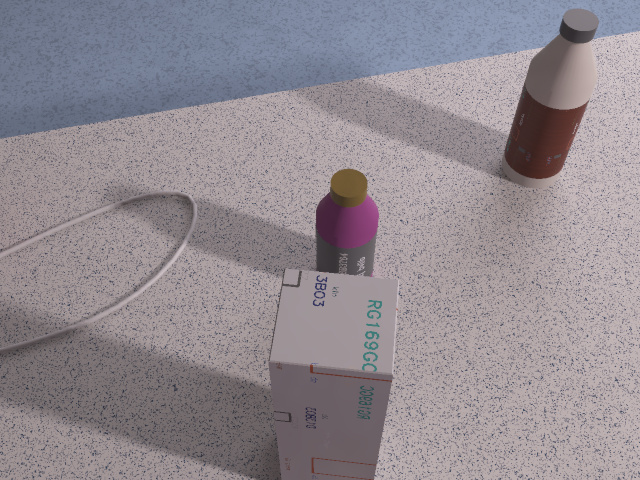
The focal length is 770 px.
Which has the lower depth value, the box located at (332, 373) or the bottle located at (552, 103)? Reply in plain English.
Between the box located at (332, 373) and the bottle located at (552, 103), the lens is nearest to the box.

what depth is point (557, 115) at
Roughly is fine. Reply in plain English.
The scene depth at point (557, 115) is 0.70 m.

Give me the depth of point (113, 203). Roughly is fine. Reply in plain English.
The distance between the lens and point (113, 203) is 0.77 m.

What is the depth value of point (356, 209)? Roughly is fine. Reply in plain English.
From where the picture was taken, point (356, 209) is about 0.62 m away.

